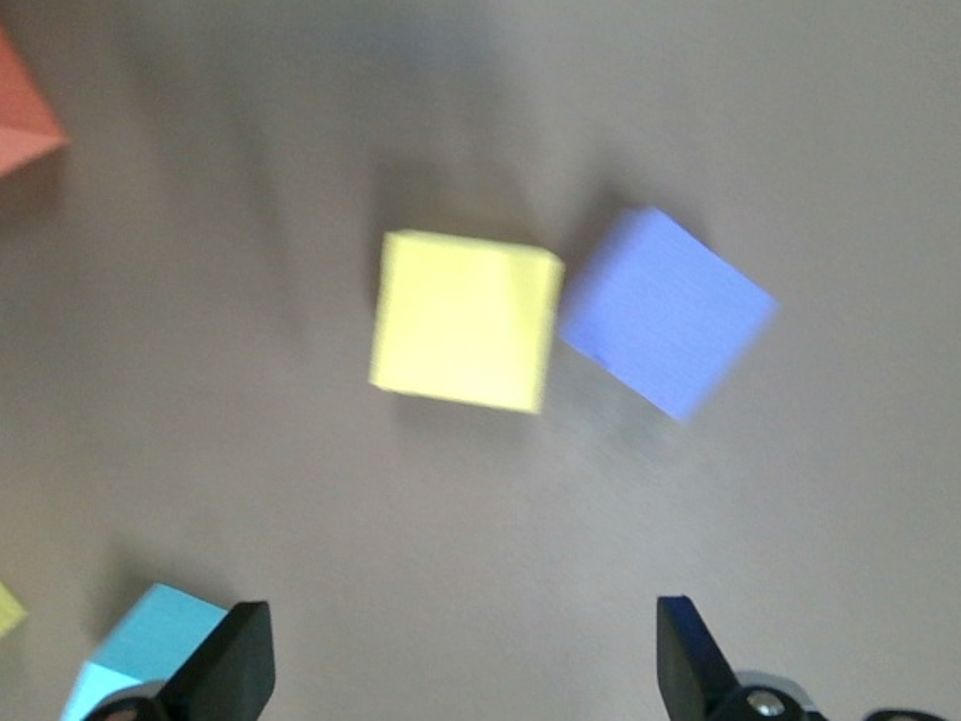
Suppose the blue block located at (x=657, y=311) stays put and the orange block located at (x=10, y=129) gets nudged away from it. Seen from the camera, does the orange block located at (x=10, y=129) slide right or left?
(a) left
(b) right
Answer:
(a) left
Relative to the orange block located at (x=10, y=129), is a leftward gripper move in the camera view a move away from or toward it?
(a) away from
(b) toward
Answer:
(b) toward
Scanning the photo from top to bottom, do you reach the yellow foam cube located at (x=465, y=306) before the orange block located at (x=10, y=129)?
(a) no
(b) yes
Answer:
(a) no
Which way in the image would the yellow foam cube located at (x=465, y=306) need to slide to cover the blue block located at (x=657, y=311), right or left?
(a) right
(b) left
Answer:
(a) right
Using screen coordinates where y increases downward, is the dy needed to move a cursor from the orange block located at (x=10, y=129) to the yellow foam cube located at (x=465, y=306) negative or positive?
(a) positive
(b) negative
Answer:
(a) positive
